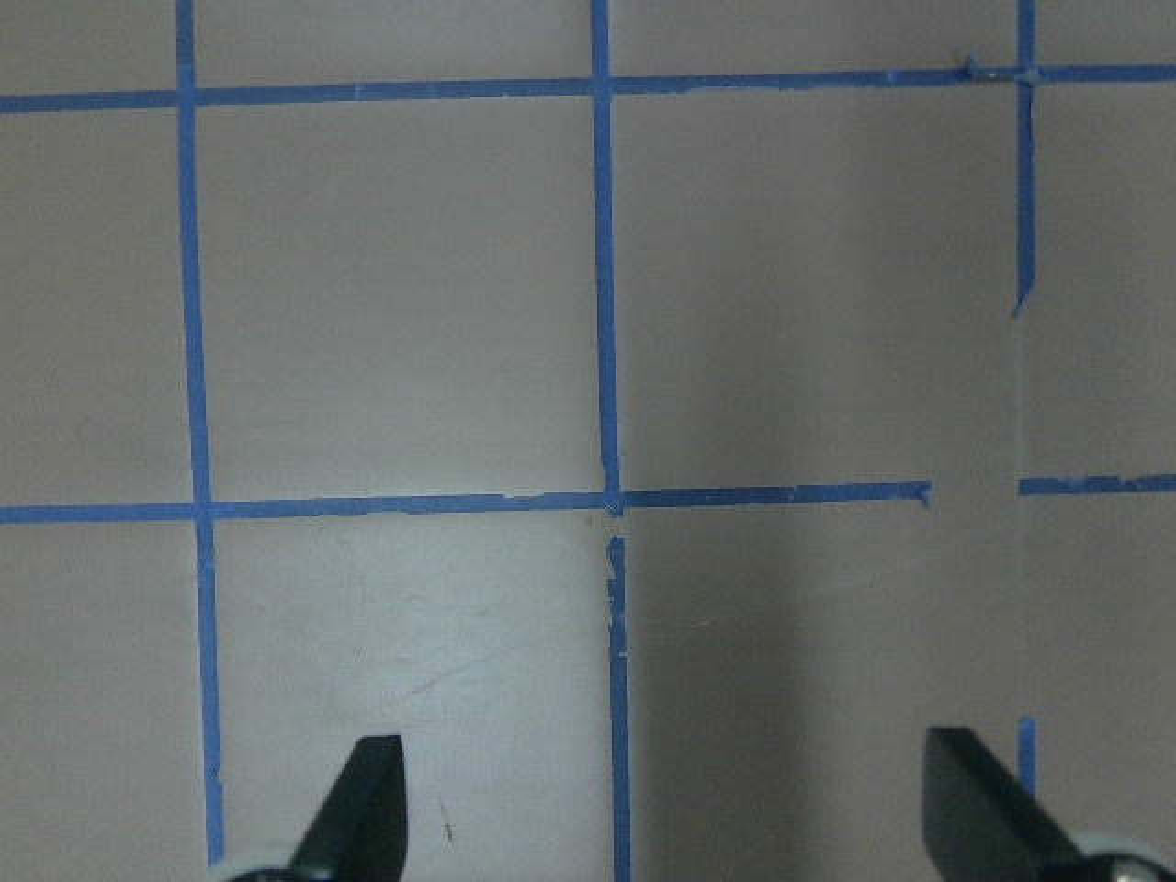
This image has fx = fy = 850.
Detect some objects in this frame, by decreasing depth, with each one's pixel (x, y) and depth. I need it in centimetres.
- blue tape: [1026, 726], 50.0 cm
- blue tape: [616, 548], 49.8 cm
- blue tape: [107, 511], 49.7 cm
- blue tape: [910, 491], 49.6 cm
- blue tape: [1075, 486], 49.6 cm
- blue tape: [1026, 190], 49.1 cm
- blue tape: [32, 103], 48.9 cm
- blue tape: [956, 76], 48.9 cm
- blue tape: [972, 70], 48.8 cm
- blue tape: [1119, 72], 48.8 cm

